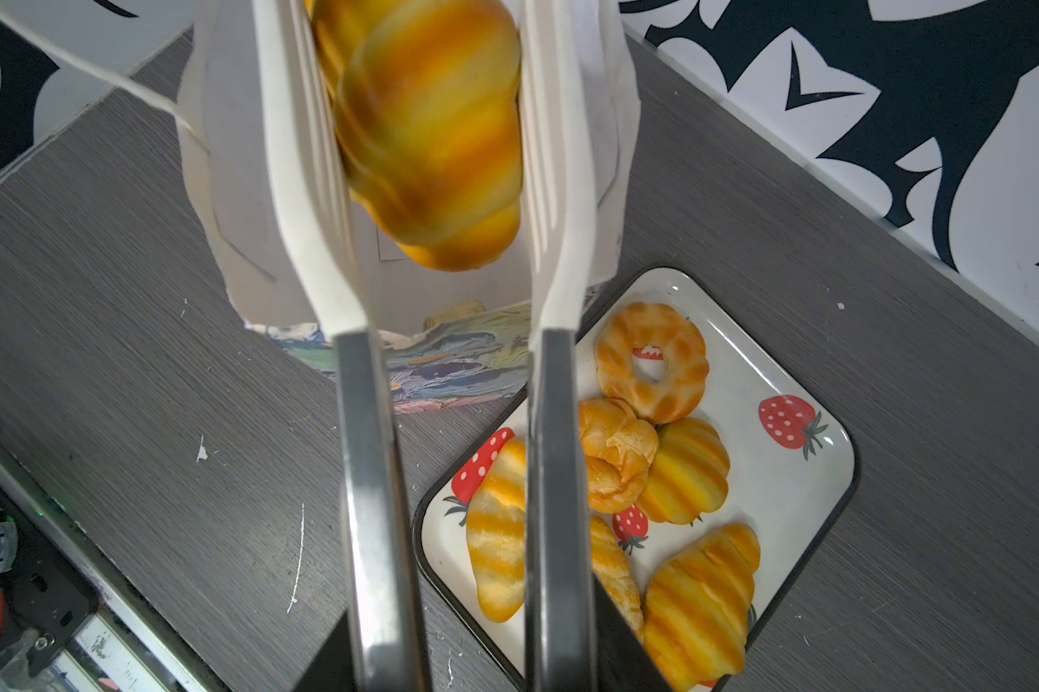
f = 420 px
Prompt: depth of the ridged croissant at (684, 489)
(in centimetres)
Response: About 34.3 centimetres.

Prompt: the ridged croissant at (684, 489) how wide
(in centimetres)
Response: About 6.3 centimetres.

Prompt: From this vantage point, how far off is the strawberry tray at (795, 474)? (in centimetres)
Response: About 38.4 centimetres.

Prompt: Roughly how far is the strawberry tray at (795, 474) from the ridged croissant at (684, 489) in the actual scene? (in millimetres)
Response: About 130 millimetres.

